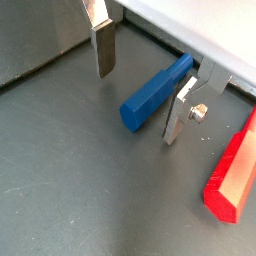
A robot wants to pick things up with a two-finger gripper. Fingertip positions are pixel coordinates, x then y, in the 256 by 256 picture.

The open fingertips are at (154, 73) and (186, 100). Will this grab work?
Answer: Yes

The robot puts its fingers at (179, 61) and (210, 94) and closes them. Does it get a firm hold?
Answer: No

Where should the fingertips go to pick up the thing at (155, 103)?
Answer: [[148, 76], [181, 110]]

